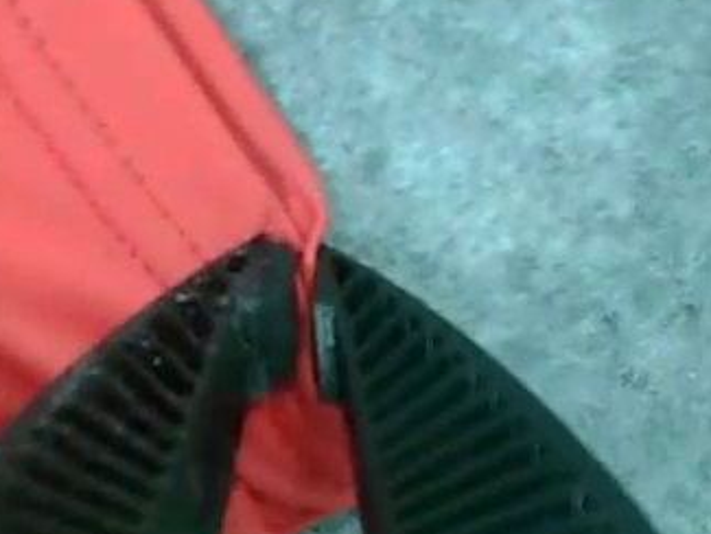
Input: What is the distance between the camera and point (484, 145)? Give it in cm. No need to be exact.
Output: 13 cm
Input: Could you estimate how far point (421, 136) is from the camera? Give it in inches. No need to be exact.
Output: 5 in
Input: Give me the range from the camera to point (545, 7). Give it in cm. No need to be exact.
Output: 12 cm
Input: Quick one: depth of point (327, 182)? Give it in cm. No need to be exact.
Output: 12 cm
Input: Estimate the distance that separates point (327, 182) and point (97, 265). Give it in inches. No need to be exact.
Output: 1 in
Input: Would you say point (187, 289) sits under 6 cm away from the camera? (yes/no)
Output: no
